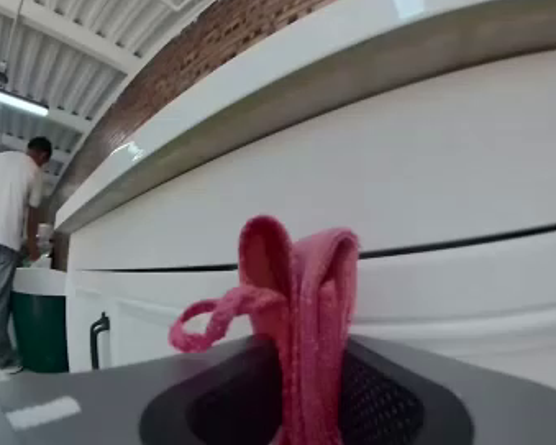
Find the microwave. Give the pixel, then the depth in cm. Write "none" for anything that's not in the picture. none
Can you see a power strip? nope
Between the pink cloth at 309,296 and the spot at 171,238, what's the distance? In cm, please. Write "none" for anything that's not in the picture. 17.9cm
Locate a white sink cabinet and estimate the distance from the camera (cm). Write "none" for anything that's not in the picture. 509,199, 7.9cm
